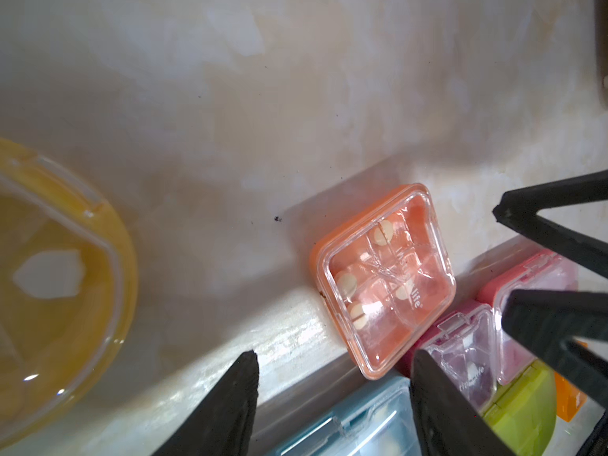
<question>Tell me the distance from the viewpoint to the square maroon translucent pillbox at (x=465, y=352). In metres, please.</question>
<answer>approx. 0.152 m</answer>
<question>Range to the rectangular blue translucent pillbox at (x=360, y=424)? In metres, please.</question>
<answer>approx. 0.120 m</answer>
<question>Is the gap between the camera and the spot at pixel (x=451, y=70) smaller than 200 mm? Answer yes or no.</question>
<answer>yes</answer>
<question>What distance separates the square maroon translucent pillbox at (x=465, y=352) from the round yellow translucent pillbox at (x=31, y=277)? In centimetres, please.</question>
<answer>approx. 19.5 cm</answer>
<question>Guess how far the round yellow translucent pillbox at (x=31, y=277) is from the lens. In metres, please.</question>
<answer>approx. 0.080 m</answer>
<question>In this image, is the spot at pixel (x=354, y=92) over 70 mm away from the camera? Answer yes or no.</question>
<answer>yes</answer>
